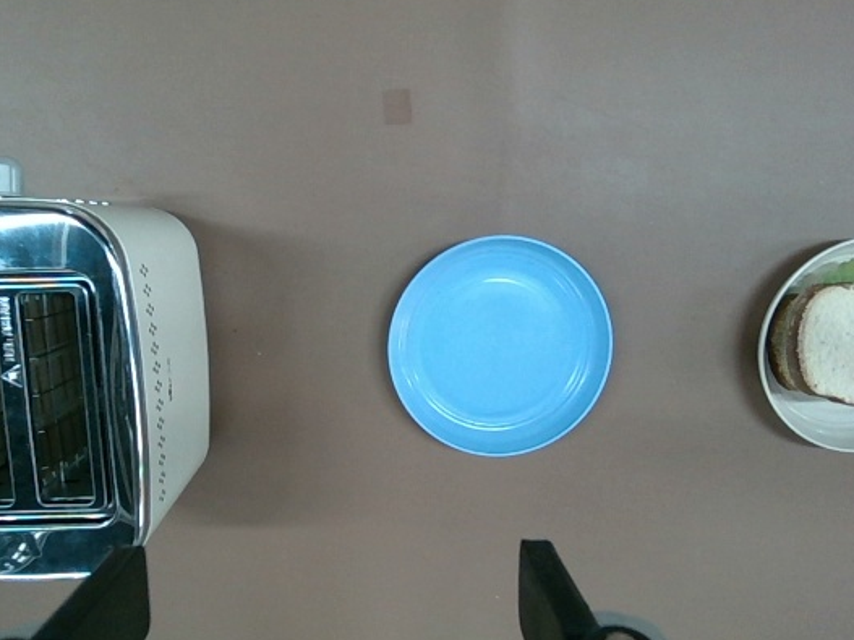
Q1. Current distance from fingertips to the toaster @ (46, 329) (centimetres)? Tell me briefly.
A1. It measures 32.0 cm.

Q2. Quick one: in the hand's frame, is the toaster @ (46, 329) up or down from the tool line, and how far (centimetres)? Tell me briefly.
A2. The gripper should go 3.5 cm up.

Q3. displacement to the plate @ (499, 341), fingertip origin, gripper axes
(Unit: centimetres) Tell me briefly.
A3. Head 12.0 cm right, 0.7 cm up and 40.6 cm forward.

